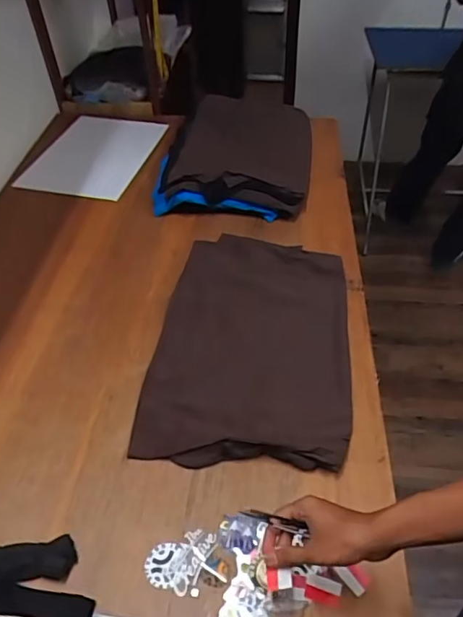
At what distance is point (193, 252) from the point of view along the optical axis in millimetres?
1074

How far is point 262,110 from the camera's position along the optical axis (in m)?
1.435

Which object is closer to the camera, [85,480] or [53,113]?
[85,480]

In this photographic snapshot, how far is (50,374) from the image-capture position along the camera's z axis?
0.888 meters

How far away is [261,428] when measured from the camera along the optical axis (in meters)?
0.755

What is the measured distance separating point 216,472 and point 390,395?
1.169 metres

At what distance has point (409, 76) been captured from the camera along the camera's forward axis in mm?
2032

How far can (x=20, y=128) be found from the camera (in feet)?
5.174

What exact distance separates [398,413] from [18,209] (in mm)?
1339

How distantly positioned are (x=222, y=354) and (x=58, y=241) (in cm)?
53.8

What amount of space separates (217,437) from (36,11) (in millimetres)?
1465

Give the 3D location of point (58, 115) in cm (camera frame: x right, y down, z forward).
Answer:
(-56.1, -62.7, 162.8)

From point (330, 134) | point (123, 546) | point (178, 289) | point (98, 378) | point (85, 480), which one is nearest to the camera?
point (123, 546)

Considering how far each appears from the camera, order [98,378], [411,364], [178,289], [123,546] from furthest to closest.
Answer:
1. [411,364]
2. [178,289]
3. [98,378]
4. [123,546]

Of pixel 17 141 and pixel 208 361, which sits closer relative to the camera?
pixel 208 361

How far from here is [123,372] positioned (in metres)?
0.889

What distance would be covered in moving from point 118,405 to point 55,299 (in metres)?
0.273

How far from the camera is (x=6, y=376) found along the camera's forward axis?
887mm

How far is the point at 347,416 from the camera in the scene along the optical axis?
793mm

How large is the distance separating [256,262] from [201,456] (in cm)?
45.4

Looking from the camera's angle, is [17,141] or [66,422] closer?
[66,422]

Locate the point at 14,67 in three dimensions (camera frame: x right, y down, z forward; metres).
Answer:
(-0.613, -0.683, 1.427)

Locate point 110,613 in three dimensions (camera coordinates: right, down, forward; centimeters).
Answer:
(-15.2, 38.3, 62.2)
